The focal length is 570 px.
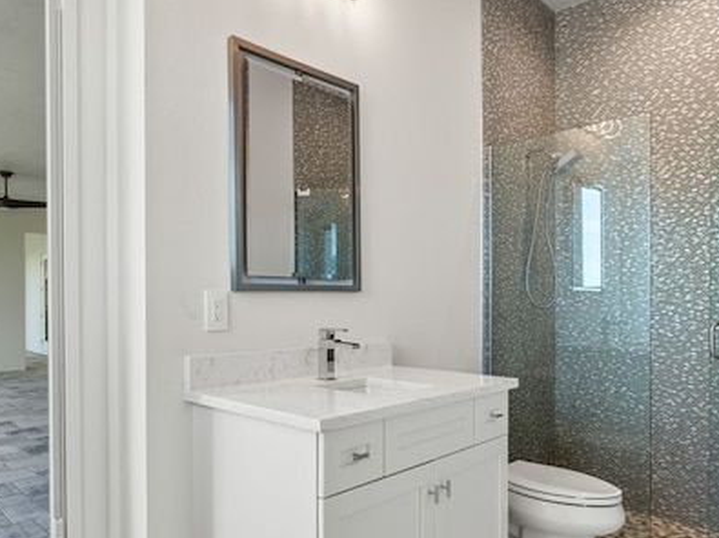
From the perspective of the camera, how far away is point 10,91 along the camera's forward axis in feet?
4.92

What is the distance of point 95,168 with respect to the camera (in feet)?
5.23

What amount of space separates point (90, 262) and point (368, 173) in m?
1.09

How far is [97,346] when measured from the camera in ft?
5.15

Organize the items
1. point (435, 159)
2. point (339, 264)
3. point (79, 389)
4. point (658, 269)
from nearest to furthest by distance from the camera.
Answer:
point (79, 389) → point (339, 264) → point (435, 159) → point (658, 269)

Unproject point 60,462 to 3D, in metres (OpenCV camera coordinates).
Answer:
(-0.83, 0.54, 1.50)

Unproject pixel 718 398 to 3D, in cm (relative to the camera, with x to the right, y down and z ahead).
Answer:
(155, 57, 261)

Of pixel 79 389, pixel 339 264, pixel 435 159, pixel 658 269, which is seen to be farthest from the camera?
pixel 658 269

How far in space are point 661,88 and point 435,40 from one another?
1288 mm

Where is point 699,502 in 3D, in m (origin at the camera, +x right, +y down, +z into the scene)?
(1.59, 1.11, 2.80)

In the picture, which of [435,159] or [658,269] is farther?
[658,269]

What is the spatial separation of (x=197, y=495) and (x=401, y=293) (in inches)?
44.9

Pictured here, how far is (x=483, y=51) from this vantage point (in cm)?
286

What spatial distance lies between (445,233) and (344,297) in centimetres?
71

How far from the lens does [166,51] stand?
160cm

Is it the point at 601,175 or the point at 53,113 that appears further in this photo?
the point at 601,175

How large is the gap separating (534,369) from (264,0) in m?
1.98

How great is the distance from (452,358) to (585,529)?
0.84m

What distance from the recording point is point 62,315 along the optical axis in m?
1.52

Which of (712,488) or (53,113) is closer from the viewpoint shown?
(53,113)

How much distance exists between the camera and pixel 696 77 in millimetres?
2994

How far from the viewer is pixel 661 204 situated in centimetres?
304

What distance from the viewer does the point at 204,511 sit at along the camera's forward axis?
1550 millimetres
